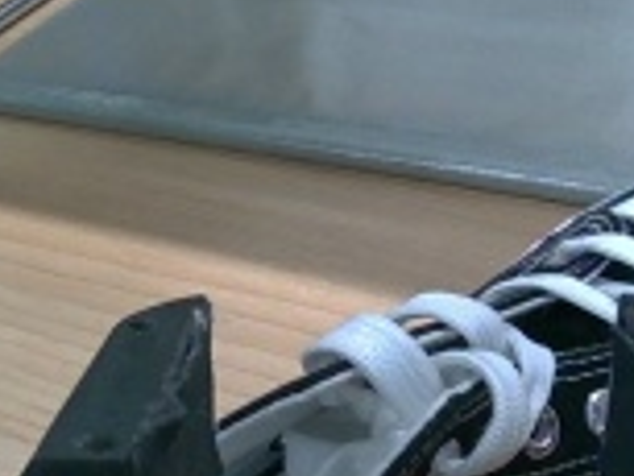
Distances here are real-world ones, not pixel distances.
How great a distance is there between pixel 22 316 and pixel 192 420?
0.227 meters

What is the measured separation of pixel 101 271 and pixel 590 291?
18.5cm

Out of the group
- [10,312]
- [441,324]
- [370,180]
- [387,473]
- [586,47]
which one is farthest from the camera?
[586,47]

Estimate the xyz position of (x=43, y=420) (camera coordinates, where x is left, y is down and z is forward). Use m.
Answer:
(0.080, 0.053, 0.260)

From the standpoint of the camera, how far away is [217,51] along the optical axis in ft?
1.386

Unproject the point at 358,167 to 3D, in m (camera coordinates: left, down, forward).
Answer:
(-0.015, -0.025, 0.333)

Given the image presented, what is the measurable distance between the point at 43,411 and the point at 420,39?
0.232m

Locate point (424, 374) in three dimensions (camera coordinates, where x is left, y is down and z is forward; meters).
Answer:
(-0.016, 0.021, 0.136)

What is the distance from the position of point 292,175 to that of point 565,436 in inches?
7.74

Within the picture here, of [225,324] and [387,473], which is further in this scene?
[225,324]

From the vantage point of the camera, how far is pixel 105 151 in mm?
374

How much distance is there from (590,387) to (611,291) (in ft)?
0.092

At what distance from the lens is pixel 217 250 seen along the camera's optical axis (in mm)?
309

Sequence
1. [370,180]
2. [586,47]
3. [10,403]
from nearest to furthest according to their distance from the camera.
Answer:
[10,403], [370,180], [586,47]

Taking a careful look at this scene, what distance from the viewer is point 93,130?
390 mm

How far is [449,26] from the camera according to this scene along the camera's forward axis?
0.405m

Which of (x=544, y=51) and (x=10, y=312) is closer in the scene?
(x=10, y=312)

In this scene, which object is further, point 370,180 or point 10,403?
point 370,180

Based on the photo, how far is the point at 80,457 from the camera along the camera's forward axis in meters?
0.070

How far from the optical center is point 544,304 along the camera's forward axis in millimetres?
178

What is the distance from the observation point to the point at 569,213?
0.294 metres

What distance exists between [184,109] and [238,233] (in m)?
0.089

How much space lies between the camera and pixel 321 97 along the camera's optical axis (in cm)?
37.4
